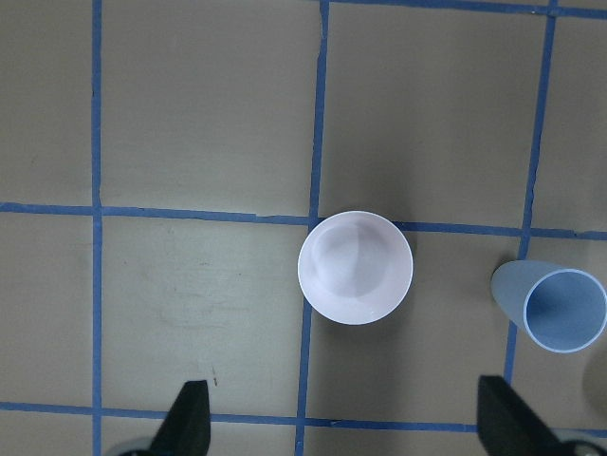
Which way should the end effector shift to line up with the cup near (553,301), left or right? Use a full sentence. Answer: Relative to the gripper, the cup near (553,301) is on the right.
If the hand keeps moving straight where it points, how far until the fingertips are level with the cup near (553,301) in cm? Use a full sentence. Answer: The cup near (553,301) lies ahead of the gripper tips, along the gripper axis, by 30.2 centimetres.
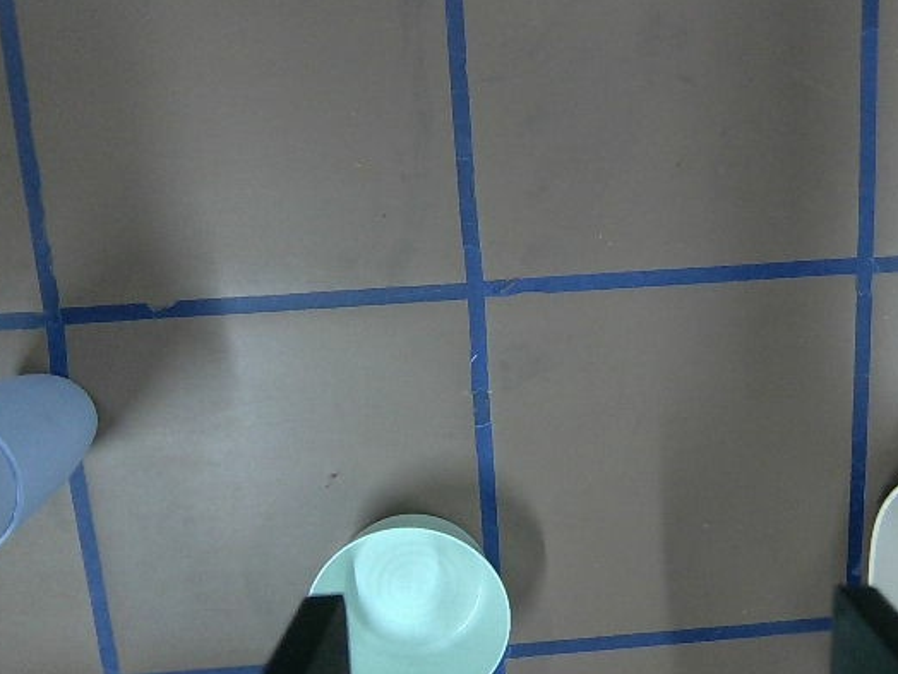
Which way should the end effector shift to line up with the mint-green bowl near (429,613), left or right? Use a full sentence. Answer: Relative to the gripper, the mint-green bowl is on the left.
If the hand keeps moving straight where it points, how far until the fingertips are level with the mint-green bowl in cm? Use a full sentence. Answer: The mint-green bowl lies ahead of the gripper tips, along the gripper axis, by 33.5 centimetres.
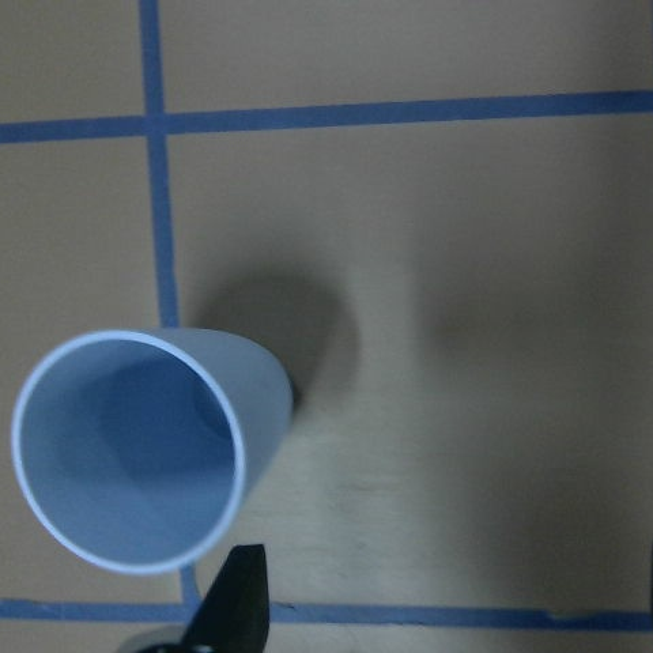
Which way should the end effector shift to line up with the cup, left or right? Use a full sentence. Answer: Relative to the gripper, the cup is on the left.
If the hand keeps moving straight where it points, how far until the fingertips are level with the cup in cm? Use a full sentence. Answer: The cup lies ahead of the gripper tips, along the gripper axis, by 8.0 centimetres.
